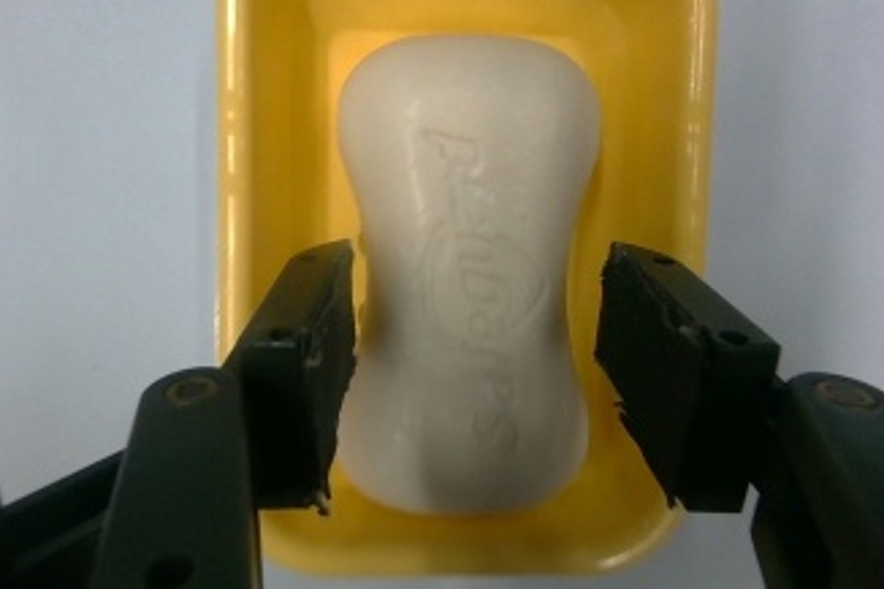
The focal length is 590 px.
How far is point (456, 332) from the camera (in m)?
0.087
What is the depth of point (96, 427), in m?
0.146
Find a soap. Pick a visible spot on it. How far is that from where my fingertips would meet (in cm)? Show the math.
Where the fingertips would meet: at (465, 297), depth ≈ 11.2 cm
Soap: at (470, 107), depth ≈ 8.5 cm
Ahead = object depth - fingertip depth = 8.5 - 11.2 = -2.7 cm
Right of the fingertips ≈ -0.1 cm
Down from the fingertips ≈ -2.9 cm
Total distance = √(ahead² + right² + down²) = √((-2.7)² + (-0.1)² + (-2.9)²) = 4.0 cm
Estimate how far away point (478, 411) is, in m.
0.088
